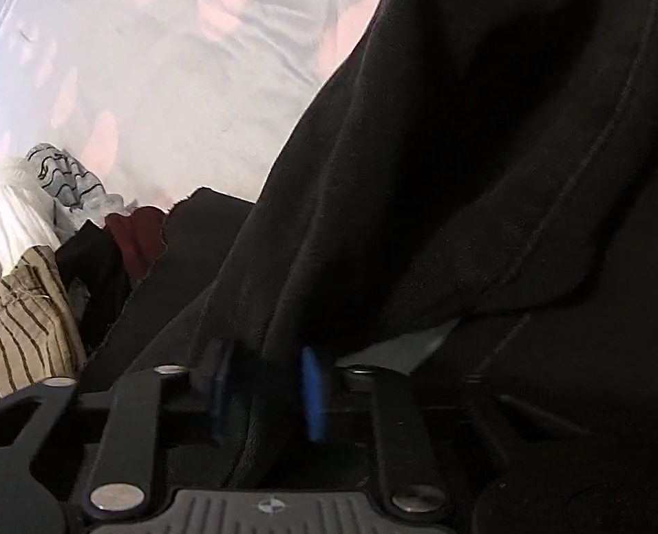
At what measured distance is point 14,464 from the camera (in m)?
0.06

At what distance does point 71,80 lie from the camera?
49.2 centimetres

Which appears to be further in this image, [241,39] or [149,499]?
[241,39]

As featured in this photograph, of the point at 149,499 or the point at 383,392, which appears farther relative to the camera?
the point at 383,392

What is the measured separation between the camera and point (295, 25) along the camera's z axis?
0.27m

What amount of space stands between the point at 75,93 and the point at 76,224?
0.749ft

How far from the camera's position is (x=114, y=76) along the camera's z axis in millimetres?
415

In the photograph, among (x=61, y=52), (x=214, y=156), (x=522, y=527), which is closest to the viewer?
(x=522, y=527)

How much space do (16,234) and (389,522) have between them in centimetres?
33.9

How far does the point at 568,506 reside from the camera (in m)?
0.06

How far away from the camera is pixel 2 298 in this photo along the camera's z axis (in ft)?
0.81

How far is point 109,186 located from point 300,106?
0.672 feet

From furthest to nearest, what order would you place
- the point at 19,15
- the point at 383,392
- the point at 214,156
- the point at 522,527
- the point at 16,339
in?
the point at 19,15
the point at 214,156
the point at 16,339
the point at 383,392
the point at 522,527

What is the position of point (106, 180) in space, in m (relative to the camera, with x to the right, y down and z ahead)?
(-0.181, -0.070, 0.389)

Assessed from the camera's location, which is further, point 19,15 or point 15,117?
point 19,15

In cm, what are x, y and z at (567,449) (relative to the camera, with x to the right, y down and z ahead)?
(3.7, 2.9, 7.0)

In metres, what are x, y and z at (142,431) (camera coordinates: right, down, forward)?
(-0.029, 0.027, 0.075)

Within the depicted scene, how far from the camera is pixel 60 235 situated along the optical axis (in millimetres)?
351

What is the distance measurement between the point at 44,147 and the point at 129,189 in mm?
160

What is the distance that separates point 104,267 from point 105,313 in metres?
0.03

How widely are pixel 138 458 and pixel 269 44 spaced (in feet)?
0.89

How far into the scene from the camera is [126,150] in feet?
1.24

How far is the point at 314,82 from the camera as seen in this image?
0.844 feet
